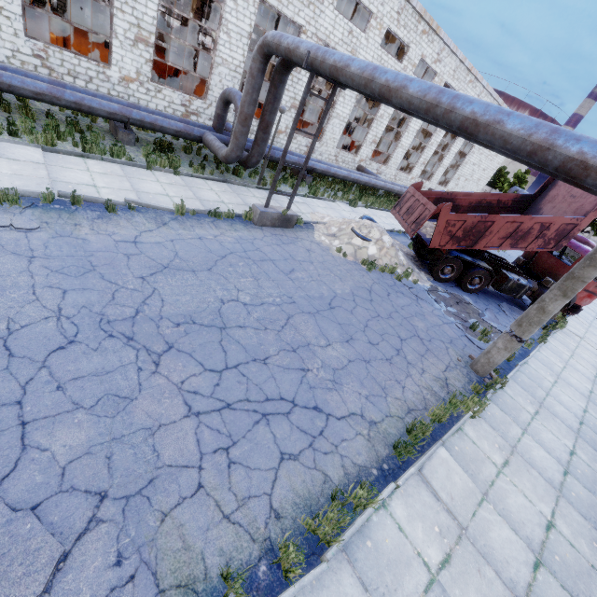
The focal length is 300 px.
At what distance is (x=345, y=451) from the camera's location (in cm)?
497

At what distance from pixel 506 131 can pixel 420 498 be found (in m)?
6.29

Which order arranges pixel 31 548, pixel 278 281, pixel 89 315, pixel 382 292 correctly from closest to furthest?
pixel 31 548 < pixel 89 315 < pixel 278 281 < pixel 382 292

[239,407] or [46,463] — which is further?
[239,407]

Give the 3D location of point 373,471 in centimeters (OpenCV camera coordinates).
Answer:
(123, 283, 488)

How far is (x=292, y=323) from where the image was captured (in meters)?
7.08

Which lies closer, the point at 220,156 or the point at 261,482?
the point at 261,482

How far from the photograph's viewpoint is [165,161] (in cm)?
1093

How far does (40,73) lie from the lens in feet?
40.2

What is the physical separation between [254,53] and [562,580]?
14.7 meters

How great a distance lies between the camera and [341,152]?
24016 millimetres

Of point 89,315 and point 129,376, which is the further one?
point 89,315

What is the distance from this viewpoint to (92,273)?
5.85 m

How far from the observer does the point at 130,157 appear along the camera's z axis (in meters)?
10.6

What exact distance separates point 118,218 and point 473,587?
32.4 ft

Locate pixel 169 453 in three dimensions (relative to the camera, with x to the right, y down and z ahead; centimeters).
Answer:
(-170, 204, 392)

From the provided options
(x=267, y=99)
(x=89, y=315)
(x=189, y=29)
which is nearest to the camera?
(x=89, y=315)

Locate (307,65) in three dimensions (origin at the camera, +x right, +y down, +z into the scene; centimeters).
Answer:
(25, -658, 845)

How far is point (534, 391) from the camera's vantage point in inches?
358

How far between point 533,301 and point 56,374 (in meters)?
18.1

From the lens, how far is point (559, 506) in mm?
5859

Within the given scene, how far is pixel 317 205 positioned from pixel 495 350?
1068 centimetres

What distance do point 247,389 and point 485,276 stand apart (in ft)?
41.1
